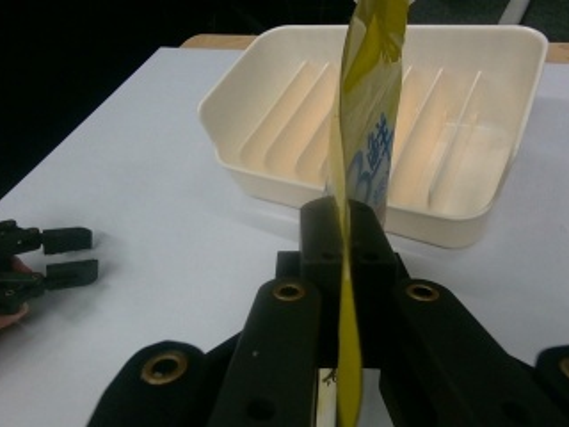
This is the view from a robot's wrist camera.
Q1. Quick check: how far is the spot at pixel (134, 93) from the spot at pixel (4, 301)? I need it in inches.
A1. 13.8 in.

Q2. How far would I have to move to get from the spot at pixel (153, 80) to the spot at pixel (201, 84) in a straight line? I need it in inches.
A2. 3.6 in.

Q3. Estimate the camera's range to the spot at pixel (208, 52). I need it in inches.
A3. 22.4 in.

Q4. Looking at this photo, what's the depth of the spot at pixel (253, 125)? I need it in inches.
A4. 14.3 in.

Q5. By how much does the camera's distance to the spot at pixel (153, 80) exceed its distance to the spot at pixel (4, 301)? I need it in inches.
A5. 10.3 in.

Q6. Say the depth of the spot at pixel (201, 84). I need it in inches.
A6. 20.5 in.

